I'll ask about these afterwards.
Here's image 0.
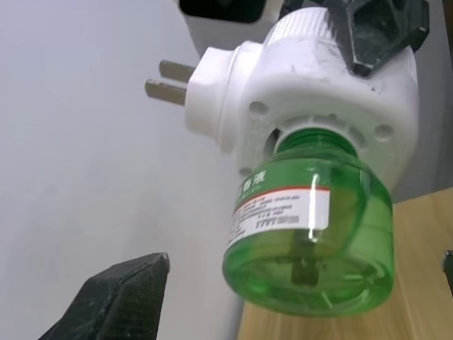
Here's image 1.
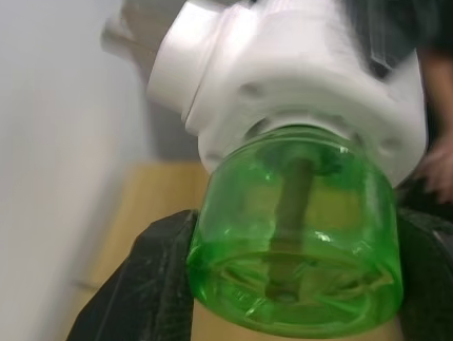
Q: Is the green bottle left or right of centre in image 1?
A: right
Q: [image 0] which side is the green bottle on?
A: right
